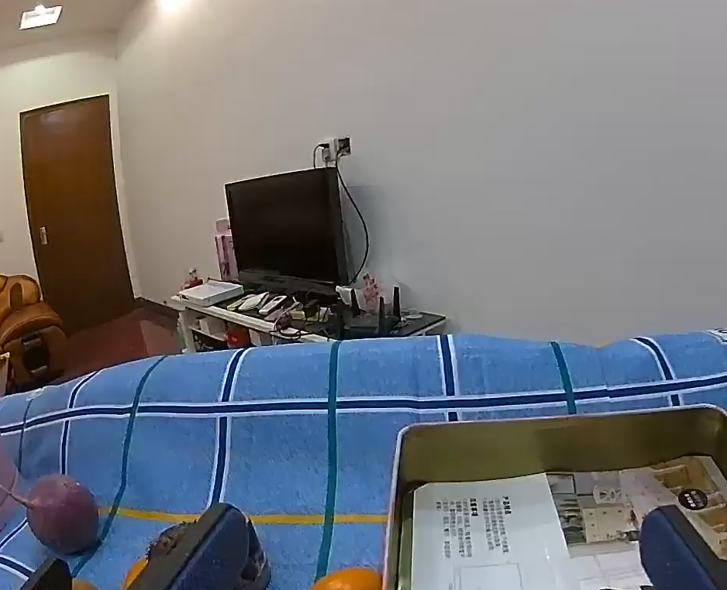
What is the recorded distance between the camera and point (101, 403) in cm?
33.6

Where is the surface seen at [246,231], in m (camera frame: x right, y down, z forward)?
(-0.536, -0.297, 2.134)

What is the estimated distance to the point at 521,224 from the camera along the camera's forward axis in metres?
1.332

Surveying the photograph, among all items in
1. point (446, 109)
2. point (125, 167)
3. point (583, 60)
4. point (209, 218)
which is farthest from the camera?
point (125, 167)

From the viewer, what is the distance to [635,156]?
3.422 feet

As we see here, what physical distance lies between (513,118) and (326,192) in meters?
0.712

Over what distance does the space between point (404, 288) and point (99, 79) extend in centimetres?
381.0

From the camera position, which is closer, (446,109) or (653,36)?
(653,36)

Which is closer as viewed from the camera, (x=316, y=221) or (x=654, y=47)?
(x=654, y=47)

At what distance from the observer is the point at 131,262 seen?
4.058 m

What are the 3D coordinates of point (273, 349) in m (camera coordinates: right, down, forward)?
(-0.068, 0.040, 0.355)

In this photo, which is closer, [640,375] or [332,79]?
[640,375]

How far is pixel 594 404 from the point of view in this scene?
0.274 meters

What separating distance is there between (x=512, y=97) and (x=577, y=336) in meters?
0.732

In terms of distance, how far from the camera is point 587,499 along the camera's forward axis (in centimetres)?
23.1

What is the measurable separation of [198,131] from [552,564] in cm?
289.8

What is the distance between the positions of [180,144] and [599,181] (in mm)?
2563

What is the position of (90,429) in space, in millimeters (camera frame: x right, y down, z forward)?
(-220, 94, 322)

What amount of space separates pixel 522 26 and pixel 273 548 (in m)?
1.409

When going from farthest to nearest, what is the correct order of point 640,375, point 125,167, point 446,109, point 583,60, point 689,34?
point 125,167, point 446,109, point 583,60, point 689,34, point 640,375

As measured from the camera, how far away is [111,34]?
354.7 centimetres

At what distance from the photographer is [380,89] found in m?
1.603

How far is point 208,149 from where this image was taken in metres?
2.560
